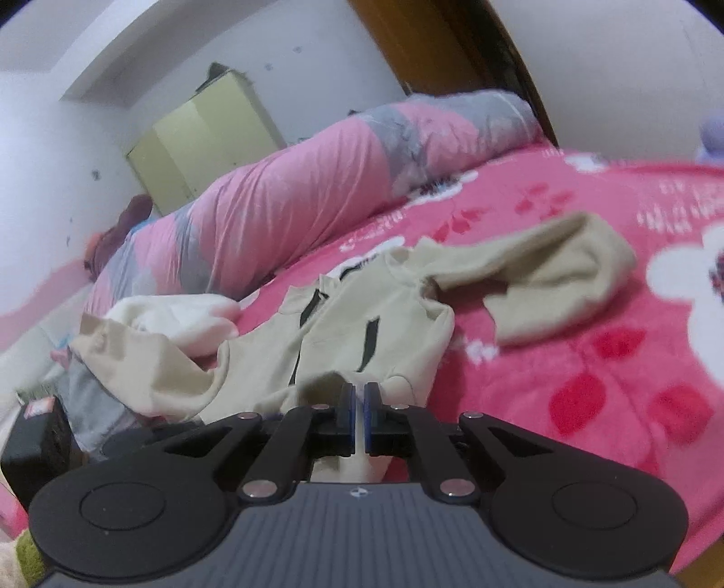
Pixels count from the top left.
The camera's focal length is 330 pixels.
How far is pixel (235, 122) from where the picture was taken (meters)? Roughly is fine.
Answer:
It's 2.05 m away.
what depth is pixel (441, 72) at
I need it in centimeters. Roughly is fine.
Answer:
It's 208 cm away.
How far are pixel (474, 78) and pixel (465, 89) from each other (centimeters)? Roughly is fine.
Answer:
Straight line: 15 cm.
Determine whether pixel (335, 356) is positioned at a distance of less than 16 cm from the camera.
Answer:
No
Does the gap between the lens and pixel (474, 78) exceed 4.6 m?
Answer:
No
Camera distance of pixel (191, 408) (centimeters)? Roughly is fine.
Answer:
Depth: 48 cm.
